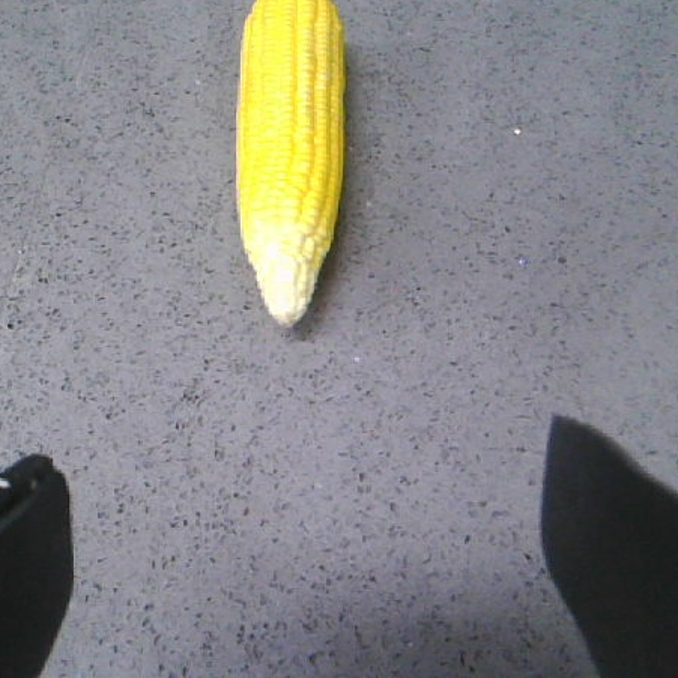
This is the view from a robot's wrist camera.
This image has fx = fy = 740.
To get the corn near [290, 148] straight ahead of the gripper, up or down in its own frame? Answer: Up.
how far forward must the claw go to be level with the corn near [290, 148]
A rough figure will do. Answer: About 8 inches.
